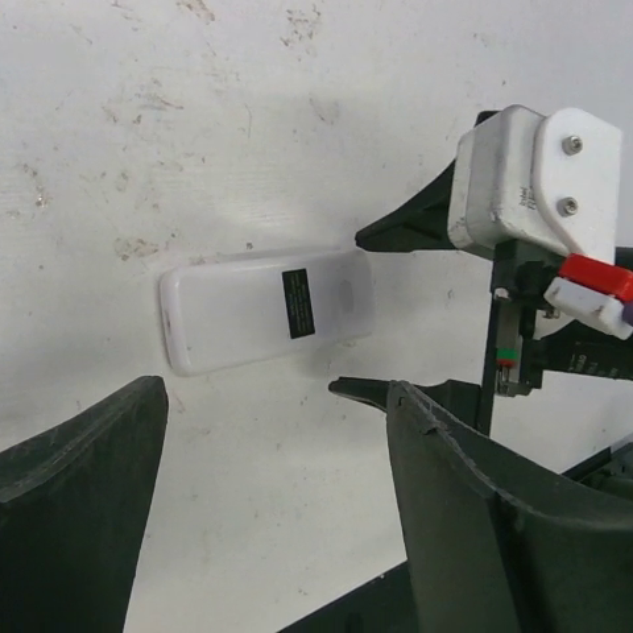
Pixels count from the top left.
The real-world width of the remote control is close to 5.7 centimetres.
